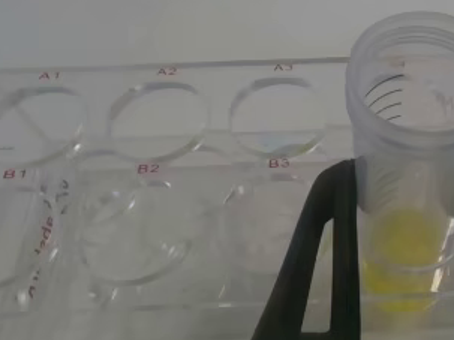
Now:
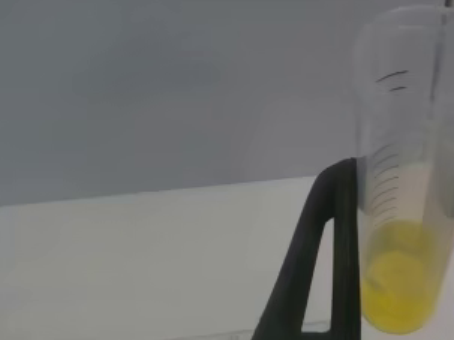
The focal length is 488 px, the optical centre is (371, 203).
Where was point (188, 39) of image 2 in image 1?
out of view
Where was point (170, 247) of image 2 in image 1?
[298, 8]
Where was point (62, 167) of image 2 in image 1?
out of view
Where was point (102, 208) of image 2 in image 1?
out of view
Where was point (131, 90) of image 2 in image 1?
out of view
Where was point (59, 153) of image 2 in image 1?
out of view
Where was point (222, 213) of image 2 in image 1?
out of view
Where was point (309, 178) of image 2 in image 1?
out of view
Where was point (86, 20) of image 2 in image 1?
out of view
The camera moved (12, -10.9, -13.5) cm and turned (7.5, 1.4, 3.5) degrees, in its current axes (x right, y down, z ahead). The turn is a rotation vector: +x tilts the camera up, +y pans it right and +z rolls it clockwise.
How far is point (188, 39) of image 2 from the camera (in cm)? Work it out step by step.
Same point in image 1: out of view, so can't triangulate
Estimated depth ≈ 33.4 cm
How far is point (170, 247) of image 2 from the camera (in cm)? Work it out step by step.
Same point in image 1: (298, 8)
Lens distortion: small
With the camera's turn undone = (298, 8) rotated by (-7.5, -1.4, -3.5) degrees = (280, 83)
Disparity in y = 83 - 247 = -164 px
Pixels from centre = 83 - 203 = -120 px
Depth = (focal length · move down - pixels from centre · move ahead) / disparity = (488 · (-10.9) - (-120) · (-13.5)) / (-164) = (-5319.2 - 1620) / (-164) = -6939.2 / (-164) = 42.3 cm
